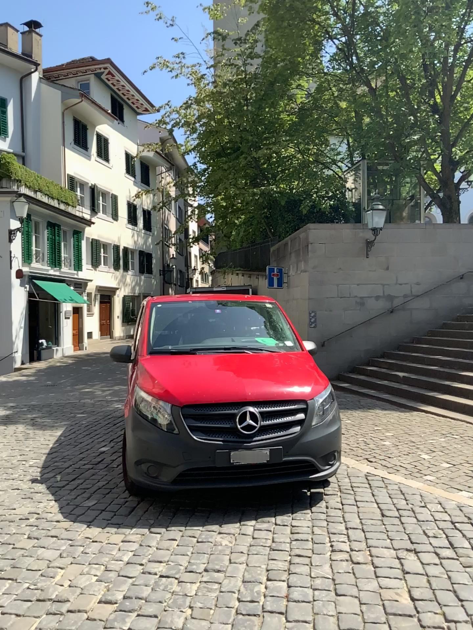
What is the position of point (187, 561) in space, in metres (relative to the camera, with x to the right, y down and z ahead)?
(-0.31, 1.55, 3.28)

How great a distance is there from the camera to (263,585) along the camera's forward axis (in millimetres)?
2973

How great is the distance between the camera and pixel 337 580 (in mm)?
3010

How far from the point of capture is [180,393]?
13.5ft

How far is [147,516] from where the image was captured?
409 centimetres

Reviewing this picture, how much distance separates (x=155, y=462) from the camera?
169 inches

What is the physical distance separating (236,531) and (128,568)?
883mm

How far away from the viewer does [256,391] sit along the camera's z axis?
4.08m

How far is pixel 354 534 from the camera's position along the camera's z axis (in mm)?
3621

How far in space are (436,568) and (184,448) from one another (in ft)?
6.29

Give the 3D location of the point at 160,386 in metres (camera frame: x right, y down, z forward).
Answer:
(-0.62, 0.59, 4.23)

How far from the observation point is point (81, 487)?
4.62 meters

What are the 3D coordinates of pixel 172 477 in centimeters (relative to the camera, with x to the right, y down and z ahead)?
(-53, 135, 431)

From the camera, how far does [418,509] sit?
13.4 ft
